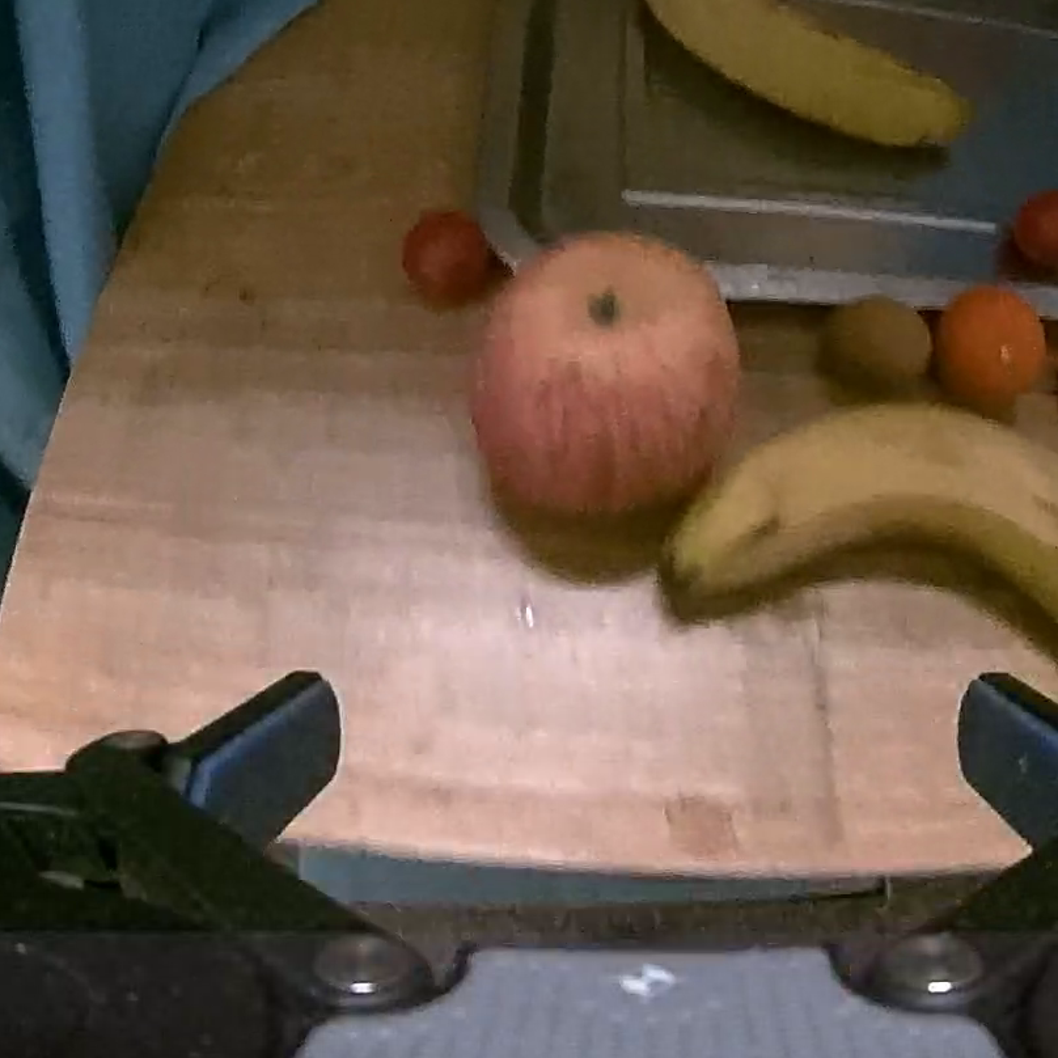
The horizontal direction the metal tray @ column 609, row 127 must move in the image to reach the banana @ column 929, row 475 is right.
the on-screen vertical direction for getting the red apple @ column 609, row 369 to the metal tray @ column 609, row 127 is up
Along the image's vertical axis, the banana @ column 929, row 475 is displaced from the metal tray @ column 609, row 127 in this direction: down.
